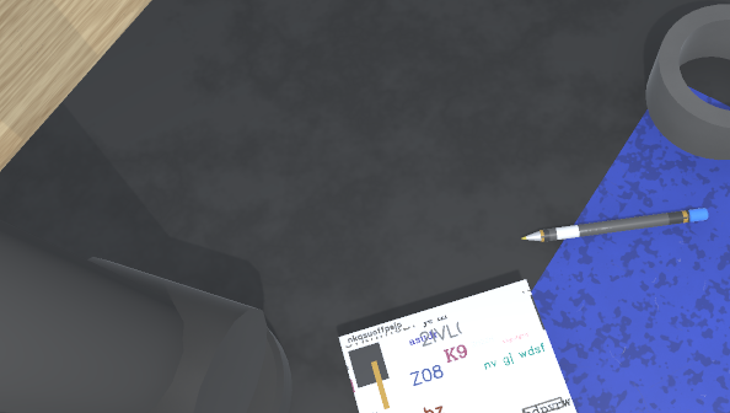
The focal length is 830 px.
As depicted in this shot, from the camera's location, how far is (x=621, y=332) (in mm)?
561

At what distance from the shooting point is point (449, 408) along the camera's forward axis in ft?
1.717

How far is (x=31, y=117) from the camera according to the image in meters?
1.677

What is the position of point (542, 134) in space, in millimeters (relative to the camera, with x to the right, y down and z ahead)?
(135, -55, 627)

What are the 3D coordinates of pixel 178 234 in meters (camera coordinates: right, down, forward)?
(-0.140, 0.021, 0.629)

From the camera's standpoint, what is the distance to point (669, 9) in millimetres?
658

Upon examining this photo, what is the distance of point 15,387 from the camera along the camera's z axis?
306 millimetres

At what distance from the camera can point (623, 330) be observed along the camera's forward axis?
56.1 cm

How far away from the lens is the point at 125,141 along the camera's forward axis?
0.666 metres

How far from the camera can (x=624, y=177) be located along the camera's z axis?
60.5 cm

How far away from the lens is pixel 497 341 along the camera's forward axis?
0.537 m

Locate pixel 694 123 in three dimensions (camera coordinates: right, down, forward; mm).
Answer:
(231, -58, 572)
